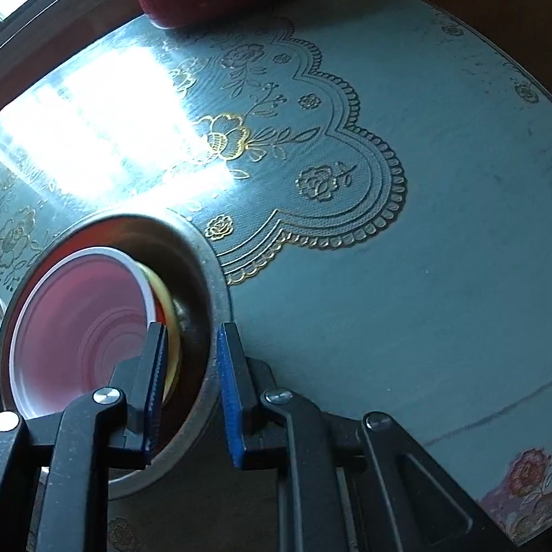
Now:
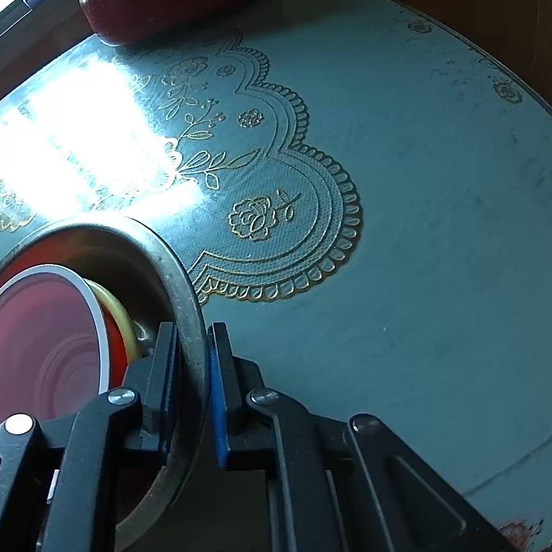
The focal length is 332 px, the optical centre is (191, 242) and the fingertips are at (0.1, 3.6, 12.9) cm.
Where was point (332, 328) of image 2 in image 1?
[385, 271]
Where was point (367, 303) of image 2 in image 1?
[412, 253]
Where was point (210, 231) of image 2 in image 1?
[281, 192]
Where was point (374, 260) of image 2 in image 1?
[415, 220]
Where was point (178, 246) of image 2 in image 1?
[253, 204]
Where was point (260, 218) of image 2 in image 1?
[323, 183]
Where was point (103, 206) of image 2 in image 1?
[177, 170]
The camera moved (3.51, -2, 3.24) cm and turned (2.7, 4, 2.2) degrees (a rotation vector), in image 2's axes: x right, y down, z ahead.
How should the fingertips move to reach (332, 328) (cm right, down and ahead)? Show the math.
Match in image 1: (385, 271)
Lens distortion: too large to triangulate
Depth by eye ≈ 14.2 cm
Right of the camera ≈ 6.6 cm
Down from the camera ≈ 4.0 cm
From the fingertips = (right, down, depth) − fingertips = (6.6, 4.0, 14.2) − (0.1, 3.6, 12.9) = (6.5, 0.4, 1.3) cm
If I closed now, would that point be between the fingertips? no
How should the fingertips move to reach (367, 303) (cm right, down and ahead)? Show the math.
Match in image 1: (412, 253)
Lens distortion: too large to triangulate
Depth by eye ≈ 14.0 cm
Right of the camera ≈ 8.4 cm
Down from the camera ≈ 2.9 cm
From the fingertips = (right, down, depth) − fingertips = (8.4, 2.9, 14.0) − (0.1, 3.6, 12.9) = (8.3, -0.7, 1.1) cm
If I closed now, would that point be between the fingertips? no
